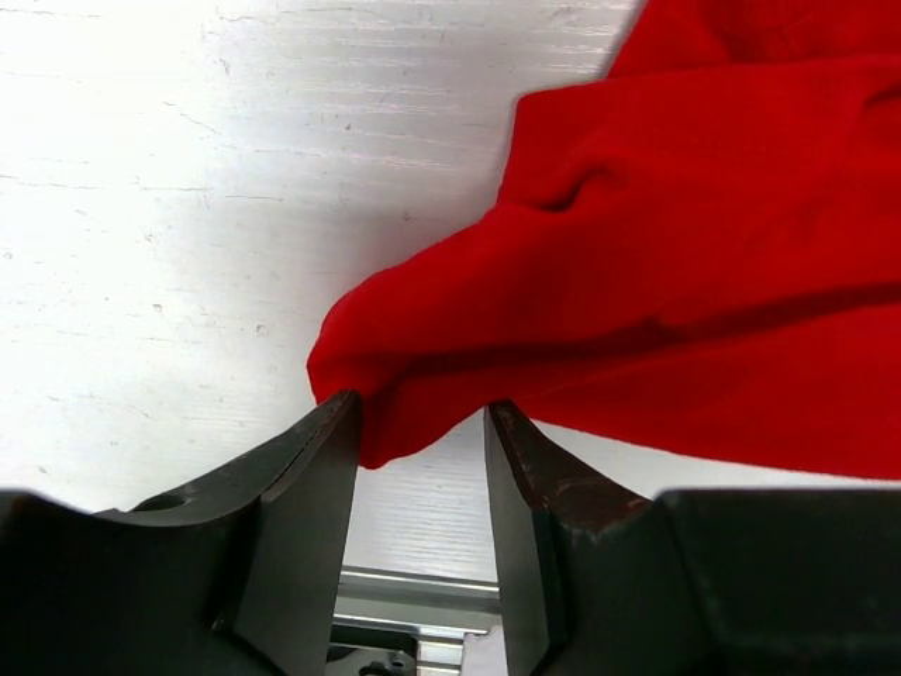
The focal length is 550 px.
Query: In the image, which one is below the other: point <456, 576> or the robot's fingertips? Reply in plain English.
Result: Point <456, 576> appears below the robot's fingertips in the image.
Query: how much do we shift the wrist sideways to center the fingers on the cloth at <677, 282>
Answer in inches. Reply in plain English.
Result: To be in line with the cloth at <677, 282>, the fingertips should slide 2.2 inches to the right.
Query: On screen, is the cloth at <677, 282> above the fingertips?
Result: Yes.
